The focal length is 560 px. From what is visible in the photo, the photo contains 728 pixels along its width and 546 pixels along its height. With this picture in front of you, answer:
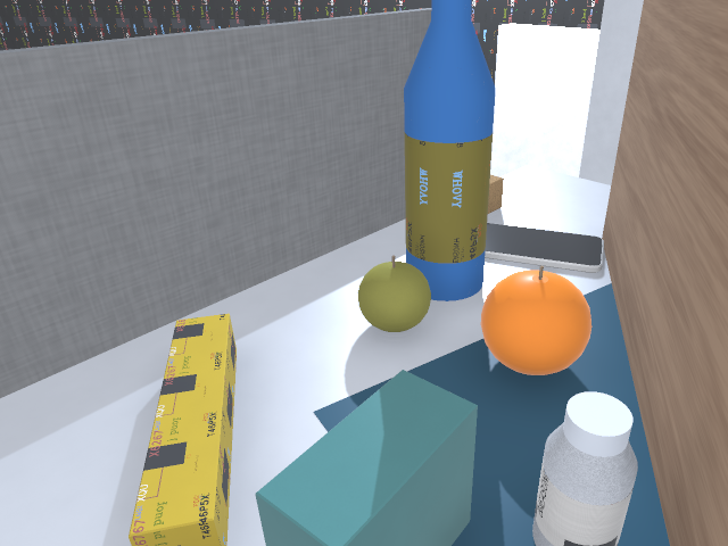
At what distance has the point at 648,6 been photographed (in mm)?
474

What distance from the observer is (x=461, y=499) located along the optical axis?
0.965ft

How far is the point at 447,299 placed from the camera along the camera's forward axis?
1.709ft

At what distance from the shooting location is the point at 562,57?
226.4 cm

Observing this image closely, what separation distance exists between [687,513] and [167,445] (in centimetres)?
28.2

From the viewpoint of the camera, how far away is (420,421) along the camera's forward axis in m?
0.265

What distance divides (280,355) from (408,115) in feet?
0.731

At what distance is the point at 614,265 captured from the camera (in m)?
0.525

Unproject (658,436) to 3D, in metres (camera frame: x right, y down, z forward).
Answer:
(0.181, 0.101, 0.334)

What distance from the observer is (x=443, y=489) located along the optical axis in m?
0.270

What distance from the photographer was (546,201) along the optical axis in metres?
0.720

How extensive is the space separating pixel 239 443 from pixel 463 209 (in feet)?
0.840

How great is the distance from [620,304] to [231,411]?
336 mm

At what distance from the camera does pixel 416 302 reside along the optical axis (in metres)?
0.454

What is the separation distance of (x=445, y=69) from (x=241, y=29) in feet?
0.920

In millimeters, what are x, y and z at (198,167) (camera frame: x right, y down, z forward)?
(-179, -114, 627)

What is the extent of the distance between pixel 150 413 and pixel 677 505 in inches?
13.46

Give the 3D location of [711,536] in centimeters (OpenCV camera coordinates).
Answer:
(15.4, 11.7, 23.9)
